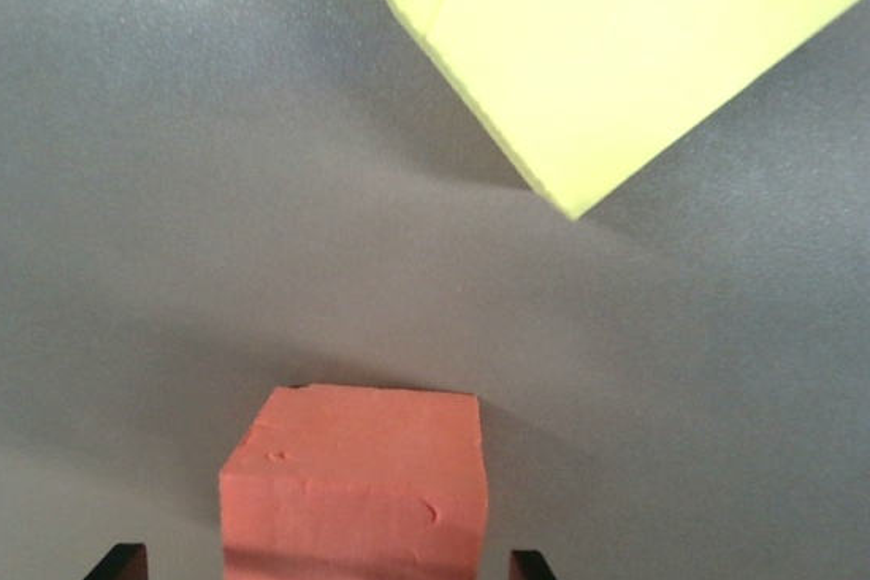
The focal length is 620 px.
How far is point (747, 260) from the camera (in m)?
0.165
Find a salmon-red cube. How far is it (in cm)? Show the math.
Pixel: (355, 542)
Edges: (221, 522), (481, 548)
Apparent size = sqrt((481 - 221)^2 + (548 - 522)^2) = 261 px
Actual size ≈ 6.1 cm
Distance = focal length * actual size / apparent size = 620 * 6.1 / 261 = 14.5 cm
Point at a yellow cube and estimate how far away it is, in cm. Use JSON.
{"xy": [615, 56], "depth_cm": 10.2}
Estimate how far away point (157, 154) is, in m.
0.177
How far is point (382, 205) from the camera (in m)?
0.173
